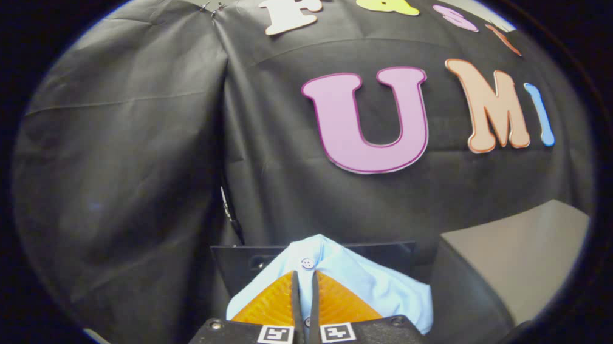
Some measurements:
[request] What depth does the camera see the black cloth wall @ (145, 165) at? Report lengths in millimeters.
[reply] Approximately 292 mm
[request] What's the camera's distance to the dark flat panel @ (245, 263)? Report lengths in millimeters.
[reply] Approximately 288 mm
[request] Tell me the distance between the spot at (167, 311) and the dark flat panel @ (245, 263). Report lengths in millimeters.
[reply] Approximately 246 mm
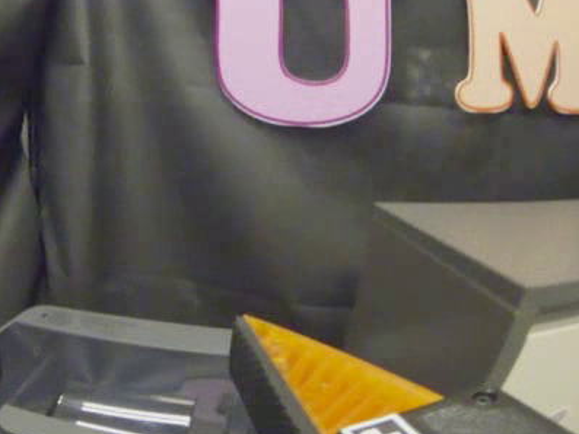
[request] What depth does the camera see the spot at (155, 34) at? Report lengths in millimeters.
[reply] Approximately 666 mm
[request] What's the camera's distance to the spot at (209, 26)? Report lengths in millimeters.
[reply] Approximately 669 mm
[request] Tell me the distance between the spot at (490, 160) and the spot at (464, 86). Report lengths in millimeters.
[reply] Approximately 144 mm
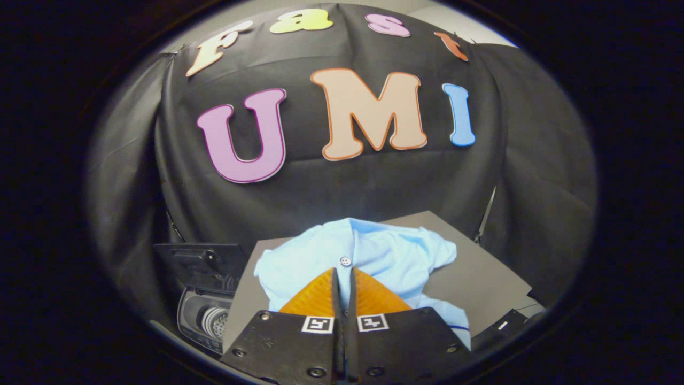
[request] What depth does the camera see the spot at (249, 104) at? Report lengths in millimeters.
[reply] Approximately 357 mm
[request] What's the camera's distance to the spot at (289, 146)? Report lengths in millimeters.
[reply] Approximately 443 mm
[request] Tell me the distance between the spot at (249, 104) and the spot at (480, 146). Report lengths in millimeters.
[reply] Approximately 811 mm
